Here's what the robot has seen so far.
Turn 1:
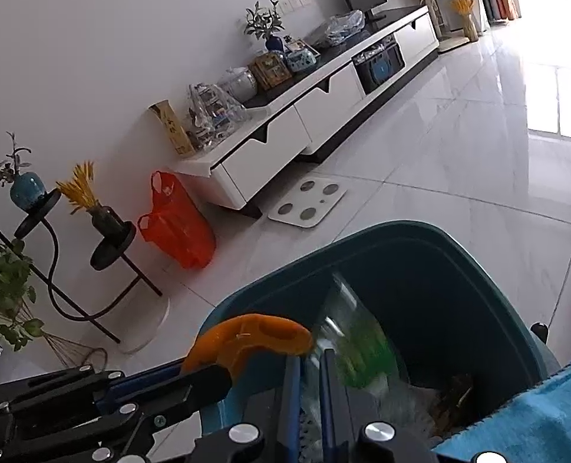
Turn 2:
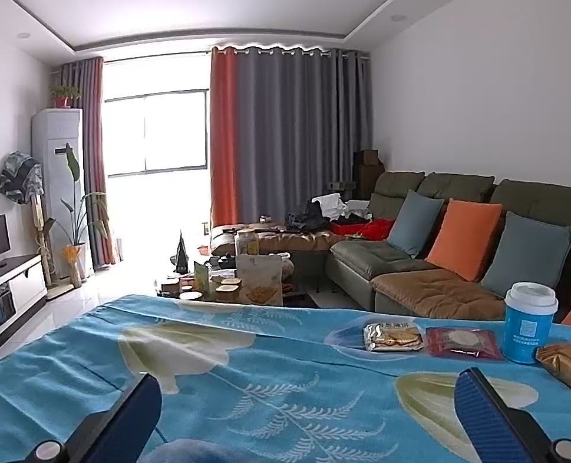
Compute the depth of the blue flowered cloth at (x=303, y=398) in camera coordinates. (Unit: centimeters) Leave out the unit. 26.2
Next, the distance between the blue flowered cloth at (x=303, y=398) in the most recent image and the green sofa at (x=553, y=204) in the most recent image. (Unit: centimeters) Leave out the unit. 158.3
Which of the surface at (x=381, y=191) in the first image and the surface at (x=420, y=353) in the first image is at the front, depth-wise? surface at (x=420, y=353) in the first image
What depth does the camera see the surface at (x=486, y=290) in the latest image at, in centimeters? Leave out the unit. 135.5
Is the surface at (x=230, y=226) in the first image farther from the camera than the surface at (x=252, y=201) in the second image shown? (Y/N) N
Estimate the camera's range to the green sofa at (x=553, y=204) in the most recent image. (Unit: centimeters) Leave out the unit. 129.0
